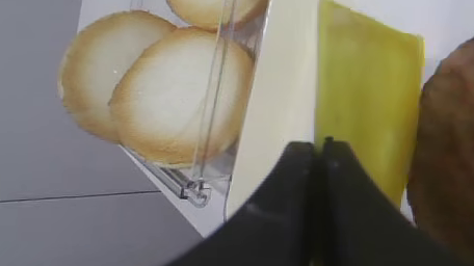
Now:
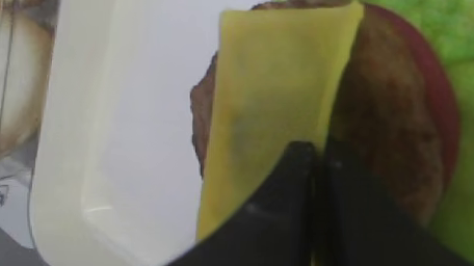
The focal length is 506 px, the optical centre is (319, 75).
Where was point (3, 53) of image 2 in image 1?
[216, 71]
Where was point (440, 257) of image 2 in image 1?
on the gripper
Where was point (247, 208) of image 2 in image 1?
on the gripper
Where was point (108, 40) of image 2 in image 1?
[300, 61]
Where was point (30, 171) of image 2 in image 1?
[228, 178]
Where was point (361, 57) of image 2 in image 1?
out of view
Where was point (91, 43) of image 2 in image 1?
[286, 64]
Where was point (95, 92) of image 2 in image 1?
[286, 110]
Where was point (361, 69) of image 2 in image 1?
out of view
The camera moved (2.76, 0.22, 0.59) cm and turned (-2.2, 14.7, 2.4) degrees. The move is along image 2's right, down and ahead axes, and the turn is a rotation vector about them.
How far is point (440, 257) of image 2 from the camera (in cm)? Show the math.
Match in image 1: it moves with the camera, so can't triangulate
Depth ≈ 6.9 cm
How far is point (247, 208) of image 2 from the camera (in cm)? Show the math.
Match in image 1: it moves with the camera, so can't triangulate
Depth ≈ 8.5 cm
